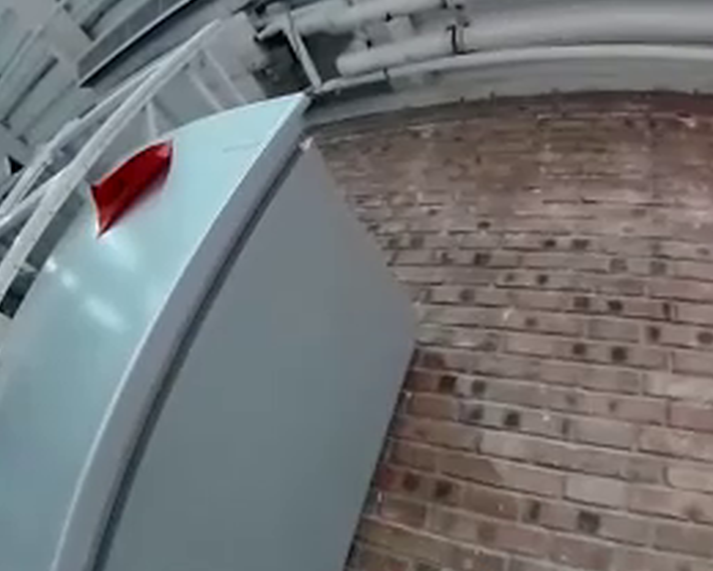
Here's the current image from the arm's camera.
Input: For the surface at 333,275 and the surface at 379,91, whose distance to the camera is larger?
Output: The surface at 379,91, I'd say.
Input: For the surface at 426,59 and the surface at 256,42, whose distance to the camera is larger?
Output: The surface at 256,42, I'd say.
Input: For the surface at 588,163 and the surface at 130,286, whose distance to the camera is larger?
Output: The surface at 588,163, I'd say.
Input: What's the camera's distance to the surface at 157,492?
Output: Maybe 15.6 in.
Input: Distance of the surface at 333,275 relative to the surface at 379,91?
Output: That's roughly 57.8 in.
